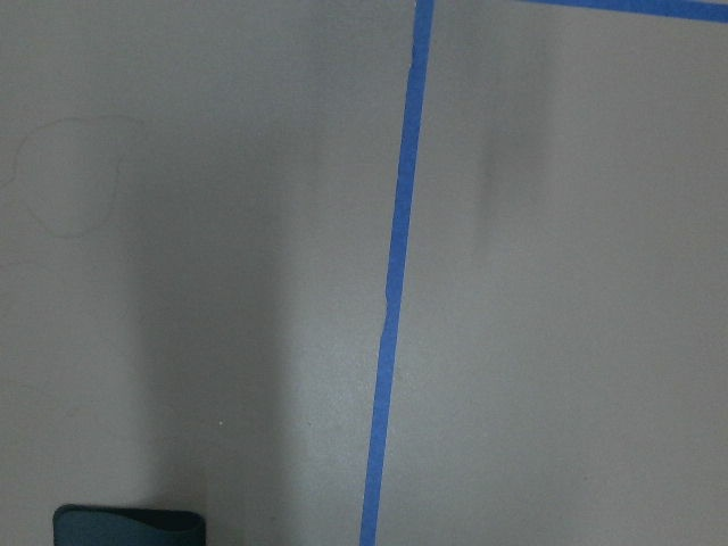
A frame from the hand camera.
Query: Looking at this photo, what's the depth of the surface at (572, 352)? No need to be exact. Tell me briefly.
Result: Relative to the camera, the surface at (572, 352) sits at a depth of 32 cm.
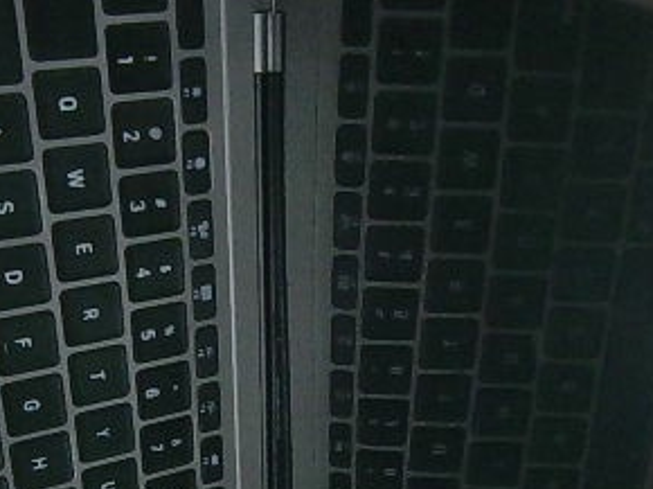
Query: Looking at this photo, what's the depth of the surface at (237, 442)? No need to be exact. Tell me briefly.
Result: Relative to the camera, the surface at (237, 442) sits at a depth of 33 cm.
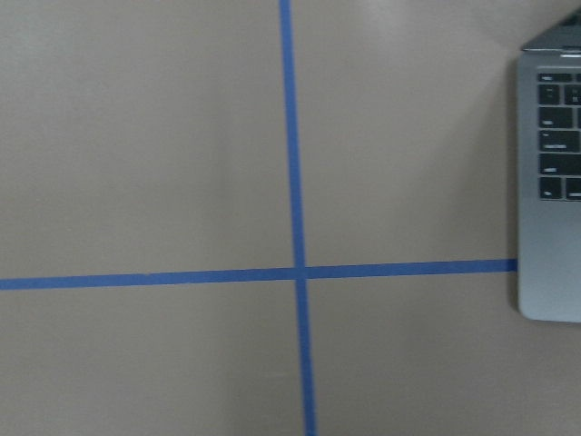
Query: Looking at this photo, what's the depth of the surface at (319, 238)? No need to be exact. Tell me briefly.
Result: Relative to the camera, the surface at (319, 238) sits at a depth of 35 cm.
